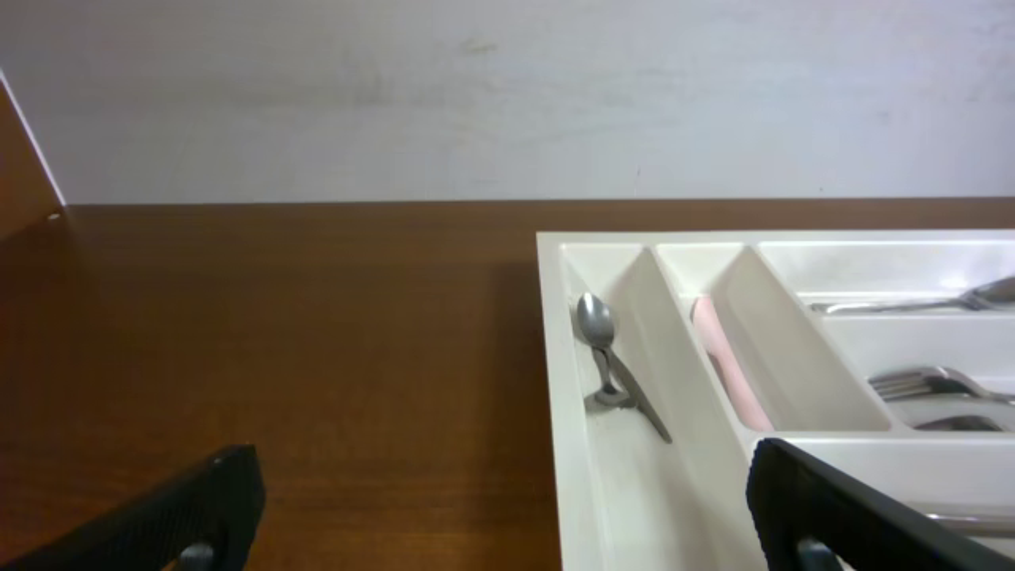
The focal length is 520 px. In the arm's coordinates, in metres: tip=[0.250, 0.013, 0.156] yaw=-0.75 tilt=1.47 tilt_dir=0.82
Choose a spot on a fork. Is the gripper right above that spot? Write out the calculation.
Fork: pixel (922, 381)
Where the gripper would land: below the image
Gap right in the image: about 0.264 m
Gap up in the image: about 0.183 m
Image right, in the arm's axes = (cos(yaw), sin(yaw)) = (cos(-0.75), sin(-0.75)) = (0.732, -0.682)
Image up, in the arm's axes = (-sin(yaw), cos(yaw)) = (0.682, 0.732)
Move = gap right * image right + gap up * image up = 0.264 * (0.732, -0.682) + 0.183 * (0.682, 0.732) = (0.318, -0.046) m
Target = tip + move = (0.250, 0.013) + (0.318, -0.046) = (0.568, -0.033) m
Length of the move = sqrt(0.318^2 + (-0.046)^2) = 0.321 m
Lined up (within 0.02 m)? 0.321 >= 0.02, so no
